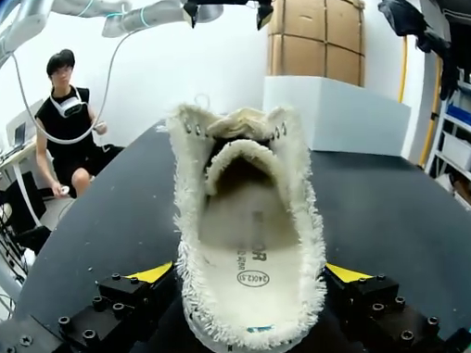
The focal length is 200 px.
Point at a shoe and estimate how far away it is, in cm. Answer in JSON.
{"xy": [250, 246], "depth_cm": 11.6}
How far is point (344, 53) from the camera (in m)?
1.095
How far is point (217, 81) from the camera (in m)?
1.247
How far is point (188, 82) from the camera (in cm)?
121.8
